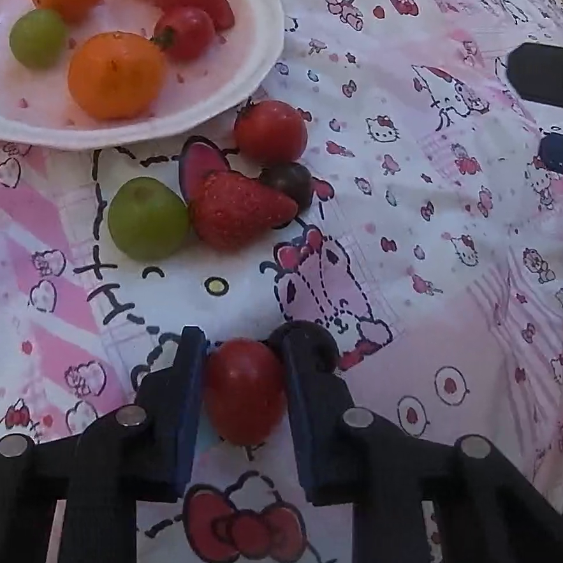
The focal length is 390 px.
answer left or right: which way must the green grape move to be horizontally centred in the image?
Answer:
right
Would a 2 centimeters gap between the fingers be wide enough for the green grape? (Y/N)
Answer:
N
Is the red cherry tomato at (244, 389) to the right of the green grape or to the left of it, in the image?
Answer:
right
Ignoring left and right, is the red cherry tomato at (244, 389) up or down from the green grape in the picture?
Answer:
down
